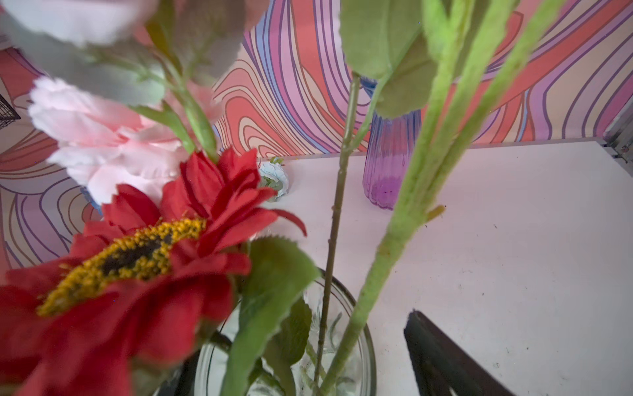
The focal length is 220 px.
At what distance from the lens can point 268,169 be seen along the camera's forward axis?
470 millimetres

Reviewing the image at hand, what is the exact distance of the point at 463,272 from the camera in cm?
31.4

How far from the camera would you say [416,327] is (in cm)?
8.8

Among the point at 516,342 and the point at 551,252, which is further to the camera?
the point at 551,252

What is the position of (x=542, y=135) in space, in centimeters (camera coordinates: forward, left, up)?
(44.6, -48.2, 11.7)

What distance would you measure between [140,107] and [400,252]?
0.100m

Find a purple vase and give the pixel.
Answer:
[390,154]

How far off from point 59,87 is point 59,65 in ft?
0.088

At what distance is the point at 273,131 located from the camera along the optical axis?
1.914ft

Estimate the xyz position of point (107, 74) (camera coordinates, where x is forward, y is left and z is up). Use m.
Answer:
(0.062, 0.055, 0.032)

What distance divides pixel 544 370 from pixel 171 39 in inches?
15.88

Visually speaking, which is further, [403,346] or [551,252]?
[551,252]

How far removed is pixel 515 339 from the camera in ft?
0.843

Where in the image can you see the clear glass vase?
[368, 329]

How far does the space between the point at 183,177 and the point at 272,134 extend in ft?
1.735

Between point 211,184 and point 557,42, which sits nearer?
point 211,184

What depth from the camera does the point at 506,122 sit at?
0.444m

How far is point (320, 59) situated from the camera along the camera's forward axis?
44.5 cm

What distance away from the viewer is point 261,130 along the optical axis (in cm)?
58.9
